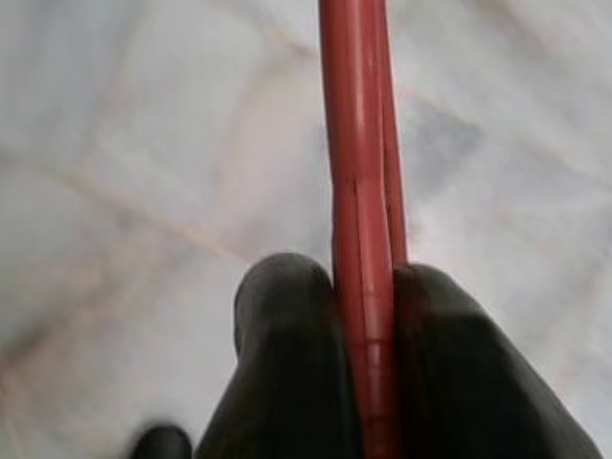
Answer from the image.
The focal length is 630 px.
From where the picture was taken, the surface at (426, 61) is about 70.8 cm away.
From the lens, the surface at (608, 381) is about 66.8 cm away.
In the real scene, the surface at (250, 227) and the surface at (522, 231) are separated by 28.8 cm, point to point.
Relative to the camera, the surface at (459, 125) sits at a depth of 69.8 cm.
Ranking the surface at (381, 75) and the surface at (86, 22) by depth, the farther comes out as the surface at (86, 22).
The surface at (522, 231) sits 68.4 cm from the camera.
